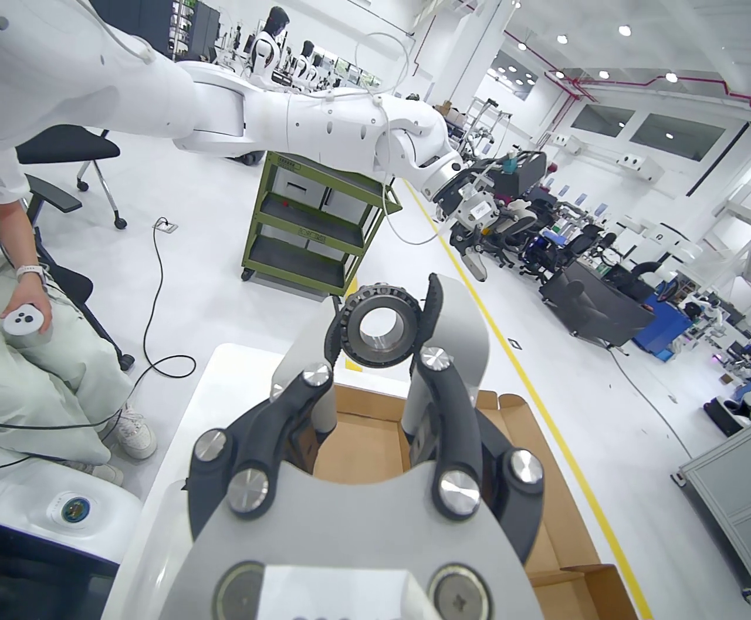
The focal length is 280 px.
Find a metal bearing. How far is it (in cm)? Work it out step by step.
Location: (382, 351)
Opposite edges: (370, 367), (387, 284)
Size in pixels = √((387 − 370)² + (367 − 284)²) = 85 px
True size ≈ 3.6 cm
Distance = focal length × true size ÷ size in pixels = 280 × 3.6 ÷ 85 = 11.9 cm
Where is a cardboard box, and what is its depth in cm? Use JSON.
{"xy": [366, 448], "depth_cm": 56.9}
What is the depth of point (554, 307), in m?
3.426
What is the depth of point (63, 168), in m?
1.724
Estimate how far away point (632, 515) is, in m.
1.511
